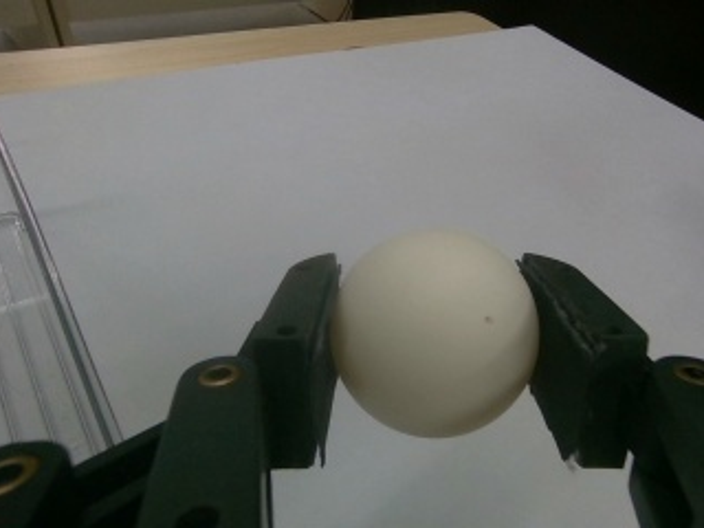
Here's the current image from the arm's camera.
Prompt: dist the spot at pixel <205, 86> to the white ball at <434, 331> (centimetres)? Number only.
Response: 34.1

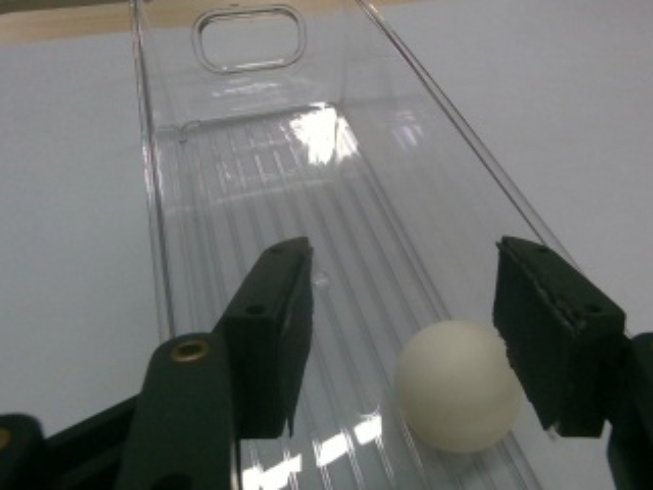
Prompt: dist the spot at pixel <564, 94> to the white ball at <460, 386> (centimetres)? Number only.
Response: 24.3

